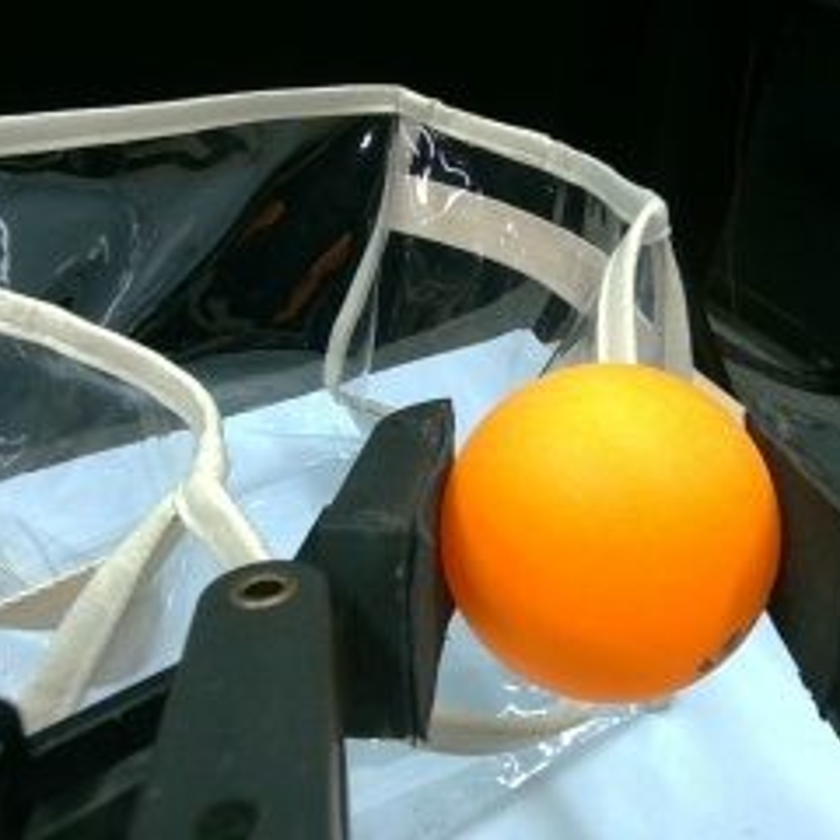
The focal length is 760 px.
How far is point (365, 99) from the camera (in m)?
0.311
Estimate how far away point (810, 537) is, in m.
0.083
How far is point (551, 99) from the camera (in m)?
0.979
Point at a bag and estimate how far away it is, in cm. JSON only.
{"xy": [134, 295], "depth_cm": 29.2}
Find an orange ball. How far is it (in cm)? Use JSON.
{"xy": [607, 502], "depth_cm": 8.1}
